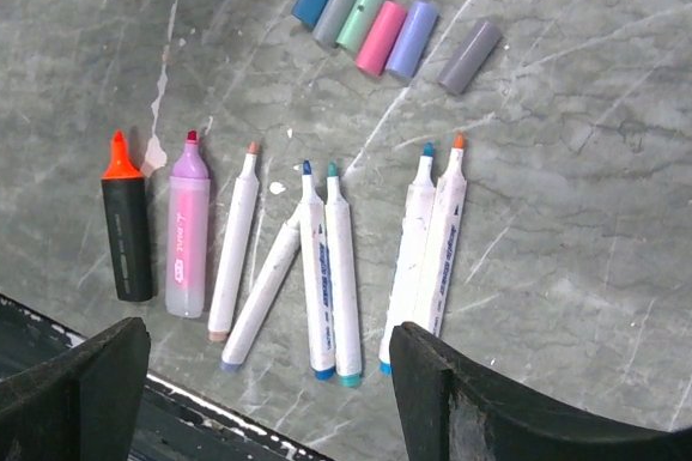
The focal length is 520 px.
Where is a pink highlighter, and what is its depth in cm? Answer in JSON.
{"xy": [187, 230], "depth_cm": 28.5}
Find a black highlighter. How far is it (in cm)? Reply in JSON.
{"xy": [125, 230], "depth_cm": 30.1}
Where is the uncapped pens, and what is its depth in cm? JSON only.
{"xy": [329, 273], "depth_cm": 26.2}
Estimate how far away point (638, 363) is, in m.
0.220
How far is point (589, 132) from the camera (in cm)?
21.3
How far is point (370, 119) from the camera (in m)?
0.248
